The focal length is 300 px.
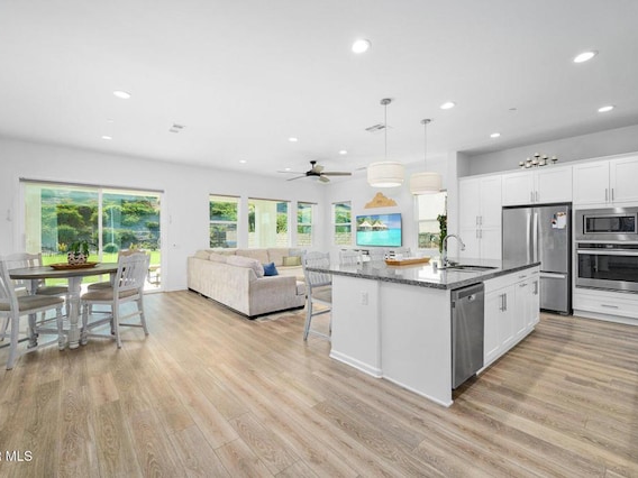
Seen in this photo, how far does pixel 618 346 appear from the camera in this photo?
3296mm

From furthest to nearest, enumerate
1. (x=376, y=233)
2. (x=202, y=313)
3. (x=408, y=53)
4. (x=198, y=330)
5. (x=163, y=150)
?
(x=376, y=233) > (x=163, y=150) > (x=202, y=313) > (x=198, y=330) > (x=408, y=53)

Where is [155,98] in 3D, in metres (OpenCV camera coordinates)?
(-1.81, -1.56, 3.29)

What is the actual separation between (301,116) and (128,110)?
211 cm

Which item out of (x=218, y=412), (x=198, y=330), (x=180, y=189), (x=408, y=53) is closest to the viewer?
(x=218, y=412)

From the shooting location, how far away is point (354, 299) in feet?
8.82

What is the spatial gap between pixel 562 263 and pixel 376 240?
12.5 ft

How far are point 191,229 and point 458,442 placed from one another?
20.3ft

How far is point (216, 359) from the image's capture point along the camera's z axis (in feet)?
9.44

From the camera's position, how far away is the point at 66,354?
2971mm

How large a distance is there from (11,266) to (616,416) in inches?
232

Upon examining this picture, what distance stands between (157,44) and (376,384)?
3191mm

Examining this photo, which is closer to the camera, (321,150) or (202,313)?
(202,313)

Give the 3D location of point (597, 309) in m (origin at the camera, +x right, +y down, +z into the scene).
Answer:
(3.83, 0.97, 4.28)

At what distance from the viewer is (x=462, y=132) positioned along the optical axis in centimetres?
463

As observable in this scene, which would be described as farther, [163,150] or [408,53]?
[163,150]

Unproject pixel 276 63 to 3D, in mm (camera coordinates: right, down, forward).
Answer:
(-376, -1549, 2657)

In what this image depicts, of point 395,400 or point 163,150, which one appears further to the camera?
point 163,150

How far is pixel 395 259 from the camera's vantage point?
3.26 metres

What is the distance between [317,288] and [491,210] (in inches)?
142

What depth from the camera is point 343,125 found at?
4.21 m

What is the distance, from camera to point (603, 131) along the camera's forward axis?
4.64m

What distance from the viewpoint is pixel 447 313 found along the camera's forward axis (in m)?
2.10
